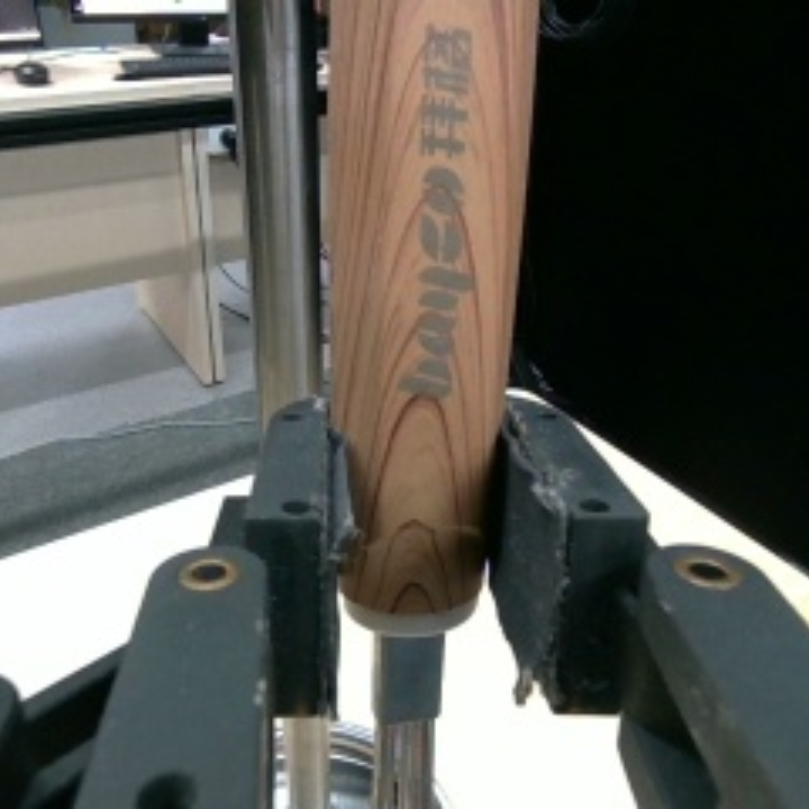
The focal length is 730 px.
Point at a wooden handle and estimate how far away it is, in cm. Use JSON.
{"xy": [429, 58], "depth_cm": 8.3}
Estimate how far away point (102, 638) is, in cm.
45.9
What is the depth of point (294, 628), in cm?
8.2
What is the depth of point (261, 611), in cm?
6.8
